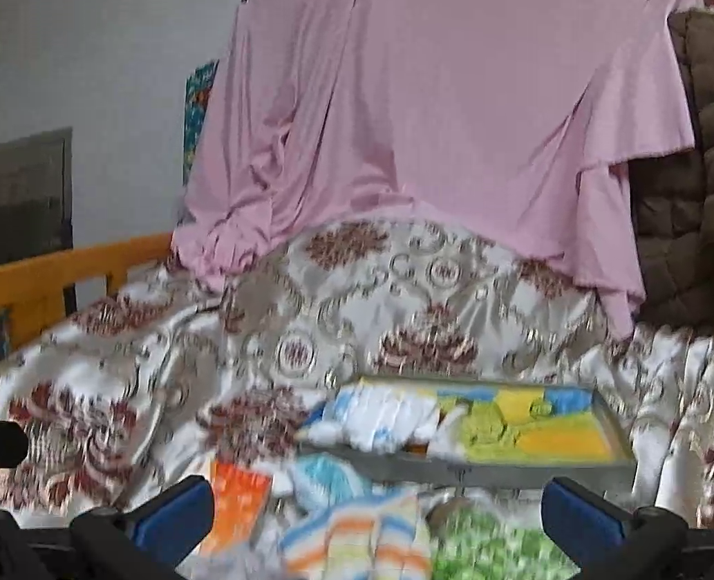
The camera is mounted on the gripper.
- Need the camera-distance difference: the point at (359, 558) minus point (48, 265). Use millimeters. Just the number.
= -392
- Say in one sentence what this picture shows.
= A gripper faces a pile of colourful, crumpled items and a shallow tray on shiny floral fabric, with a pink cloth draped behind.
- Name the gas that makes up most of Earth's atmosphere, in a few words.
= Nitrogen gas
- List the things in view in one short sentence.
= There is a pink cloth, a patterned fabric cover, a grey tray, some colourful cloths or packets, a wooden rail and a pair of gripper fingers.
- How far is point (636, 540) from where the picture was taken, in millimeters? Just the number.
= 70
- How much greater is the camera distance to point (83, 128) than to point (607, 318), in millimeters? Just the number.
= 685
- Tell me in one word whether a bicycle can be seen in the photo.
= No
